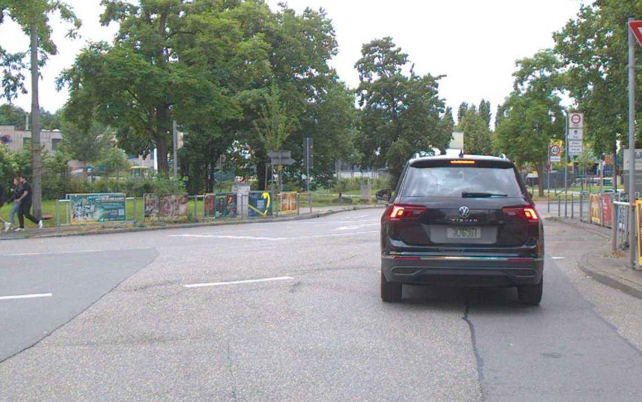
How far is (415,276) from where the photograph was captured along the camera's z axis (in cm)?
947

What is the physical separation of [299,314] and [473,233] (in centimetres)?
200

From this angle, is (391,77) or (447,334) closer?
(447,334)

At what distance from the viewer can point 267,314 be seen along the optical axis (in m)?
9.23

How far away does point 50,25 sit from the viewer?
95.0 feet

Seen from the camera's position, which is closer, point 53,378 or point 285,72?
point 53,378

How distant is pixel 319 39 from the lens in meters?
57.5

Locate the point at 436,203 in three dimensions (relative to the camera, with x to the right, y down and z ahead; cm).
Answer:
(120, 2, 947)

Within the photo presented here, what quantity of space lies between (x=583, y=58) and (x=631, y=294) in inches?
1048

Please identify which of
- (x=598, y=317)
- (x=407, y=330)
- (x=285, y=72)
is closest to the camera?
(x=407, y=330)

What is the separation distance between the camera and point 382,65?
2843 inches

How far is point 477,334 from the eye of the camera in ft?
26.8

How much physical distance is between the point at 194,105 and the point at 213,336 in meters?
29.1

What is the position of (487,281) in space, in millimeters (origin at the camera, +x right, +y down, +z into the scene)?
(1736, 799, 9472)

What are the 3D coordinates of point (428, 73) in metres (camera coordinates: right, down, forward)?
(8.05, -9.04, 67.47)

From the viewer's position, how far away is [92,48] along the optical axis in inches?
1391

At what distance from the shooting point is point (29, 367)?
23.0ft

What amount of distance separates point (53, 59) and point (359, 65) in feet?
136

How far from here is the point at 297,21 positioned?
5936cm

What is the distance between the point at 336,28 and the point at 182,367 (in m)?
52.8

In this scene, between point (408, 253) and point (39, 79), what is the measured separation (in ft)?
80.3

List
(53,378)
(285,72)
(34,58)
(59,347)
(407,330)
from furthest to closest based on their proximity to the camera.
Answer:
(285,72) > (34,58) > (407,330) > (59,347) > (53,378)

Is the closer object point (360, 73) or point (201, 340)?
point (201, 340)
